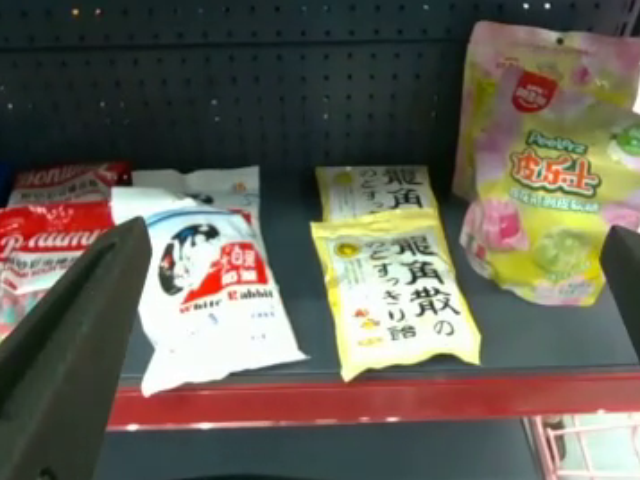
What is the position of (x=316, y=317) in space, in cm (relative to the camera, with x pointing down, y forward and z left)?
(7.3, 53.9, 0.3)

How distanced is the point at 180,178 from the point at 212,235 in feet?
0.473

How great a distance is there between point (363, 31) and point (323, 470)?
1.922 feet

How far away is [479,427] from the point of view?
34.14 inches

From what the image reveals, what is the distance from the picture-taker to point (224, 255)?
52.2cm

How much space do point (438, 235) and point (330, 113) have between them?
179 millimetres

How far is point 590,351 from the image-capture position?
1.711ft

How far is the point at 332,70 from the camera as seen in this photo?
2.021 feet

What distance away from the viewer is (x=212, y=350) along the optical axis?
477 millimetres

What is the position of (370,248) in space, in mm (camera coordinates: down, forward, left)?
(9, 578, -50)

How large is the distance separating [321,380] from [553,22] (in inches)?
16.42

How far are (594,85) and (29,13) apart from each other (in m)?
0.544

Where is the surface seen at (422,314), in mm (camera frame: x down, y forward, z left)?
(67, 519, -91)

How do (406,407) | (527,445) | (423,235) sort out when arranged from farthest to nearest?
(527,445)
(423,235)
(406,407)

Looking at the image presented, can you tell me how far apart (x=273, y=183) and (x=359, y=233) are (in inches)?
5.37

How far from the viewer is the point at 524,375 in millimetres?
506

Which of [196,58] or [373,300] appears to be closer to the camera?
[373,300]

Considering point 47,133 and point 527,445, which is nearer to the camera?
point 47,133

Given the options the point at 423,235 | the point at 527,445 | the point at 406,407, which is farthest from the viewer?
the point at 527,445

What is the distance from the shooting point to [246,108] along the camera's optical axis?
0.641 metres

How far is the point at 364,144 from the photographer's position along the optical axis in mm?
676

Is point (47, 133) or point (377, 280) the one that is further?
point (47, 133)

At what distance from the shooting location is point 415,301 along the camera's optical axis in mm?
529
